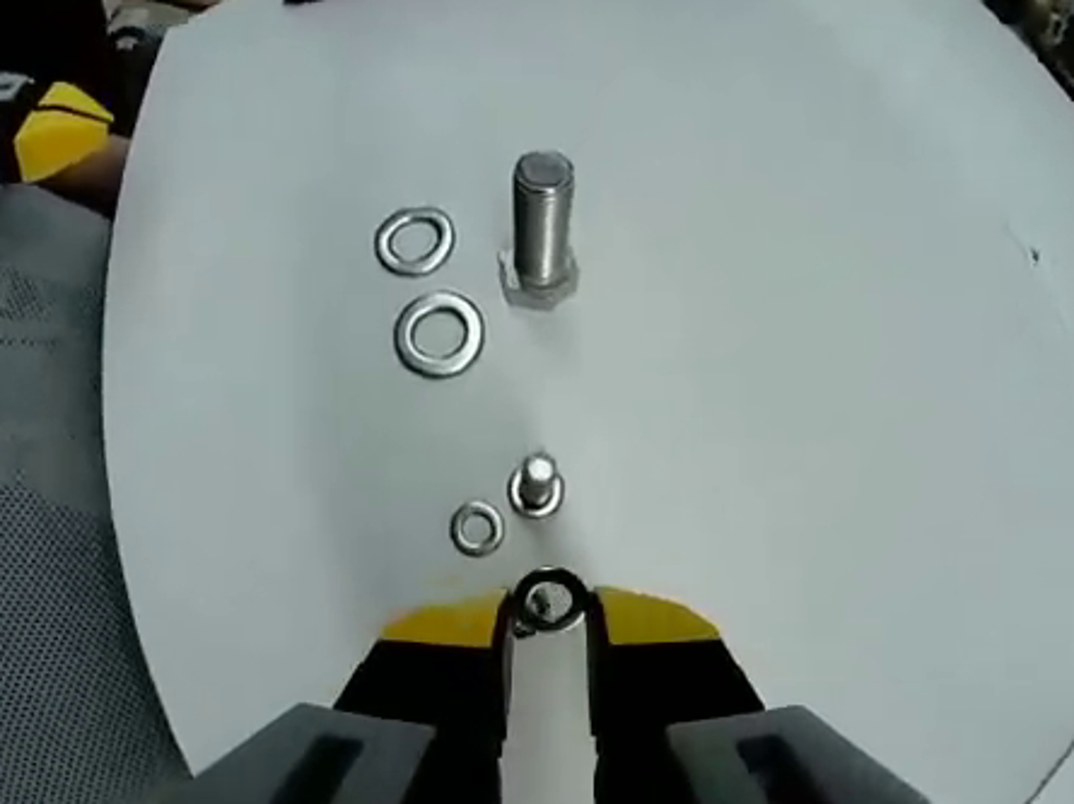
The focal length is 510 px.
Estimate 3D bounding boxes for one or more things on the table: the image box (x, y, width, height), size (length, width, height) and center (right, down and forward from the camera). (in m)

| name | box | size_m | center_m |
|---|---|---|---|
| large metal bolt | [500, 152, 77, 157] | [0.029, 0.022, 0.068] | [0.000, -0.056, 0.176] |

